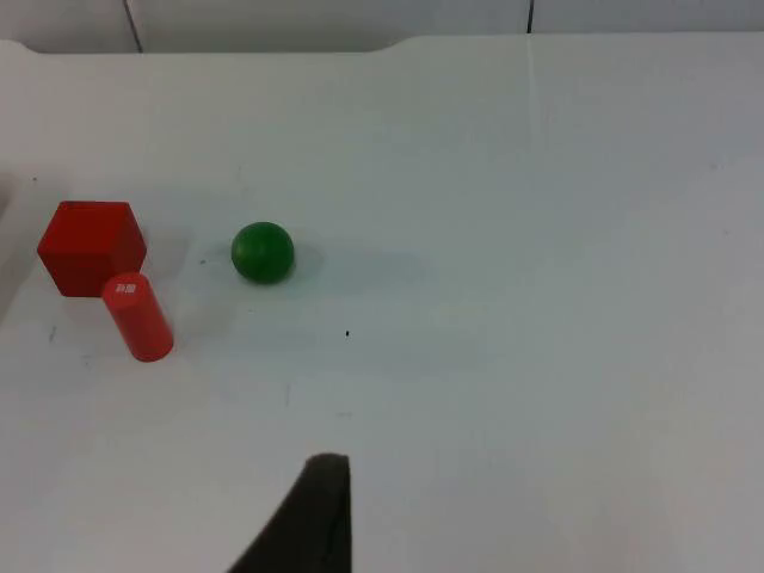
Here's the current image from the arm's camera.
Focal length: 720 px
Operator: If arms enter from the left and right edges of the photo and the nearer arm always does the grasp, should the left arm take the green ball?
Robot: yes
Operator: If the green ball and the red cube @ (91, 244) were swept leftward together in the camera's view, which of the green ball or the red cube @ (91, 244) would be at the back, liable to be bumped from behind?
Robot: the green ball
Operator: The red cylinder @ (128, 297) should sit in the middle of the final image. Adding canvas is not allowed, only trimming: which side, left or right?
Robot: right
